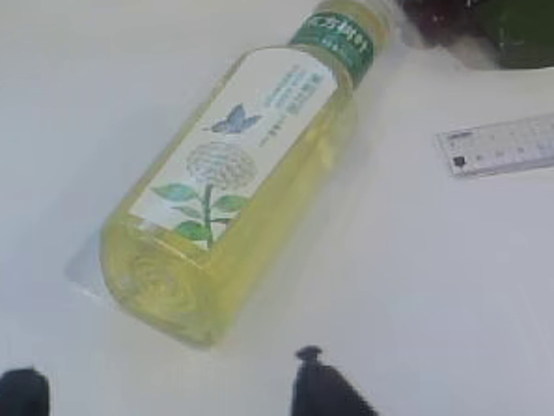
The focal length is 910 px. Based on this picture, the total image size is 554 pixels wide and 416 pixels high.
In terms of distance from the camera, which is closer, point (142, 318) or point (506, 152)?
point (142, 318)

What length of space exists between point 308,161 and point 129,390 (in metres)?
0.124

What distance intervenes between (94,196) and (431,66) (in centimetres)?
20.0

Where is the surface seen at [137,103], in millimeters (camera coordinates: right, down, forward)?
(-74, -55, 480)

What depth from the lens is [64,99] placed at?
0.477m

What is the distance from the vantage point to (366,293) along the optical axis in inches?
16.65

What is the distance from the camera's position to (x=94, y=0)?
0.526 metres

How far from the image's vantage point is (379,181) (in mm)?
462

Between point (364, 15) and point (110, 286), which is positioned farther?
point (364, 15)

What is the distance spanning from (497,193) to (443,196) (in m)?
0.026

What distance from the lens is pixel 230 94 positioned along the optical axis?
1.335ft

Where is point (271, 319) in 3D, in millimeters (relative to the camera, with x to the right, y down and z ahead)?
(-3, 49, 410)

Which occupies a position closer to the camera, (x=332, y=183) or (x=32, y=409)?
(x=32, y=409)

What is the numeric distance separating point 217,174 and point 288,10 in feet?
0.624

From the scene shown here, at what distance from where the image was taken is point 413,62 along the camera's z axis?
1.689ft

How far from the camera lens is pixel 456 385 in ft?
1.313

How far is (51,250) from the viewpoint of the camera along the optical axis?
0.420m

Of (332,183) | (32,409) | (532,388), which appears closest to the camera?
(32,409)

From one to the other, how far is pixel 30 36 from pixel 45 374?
21.1 centimetres

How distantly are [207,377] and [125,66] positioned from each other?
0.626ft

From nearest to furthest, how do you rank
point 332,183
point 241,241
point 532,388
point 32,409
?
point 32,409, point 241,241, point 532,388, point 332,183

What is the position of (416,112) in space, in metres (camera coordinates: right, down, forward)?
(0.072, -0.050, 0.493)

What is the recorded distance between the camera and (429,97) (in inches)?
19.69
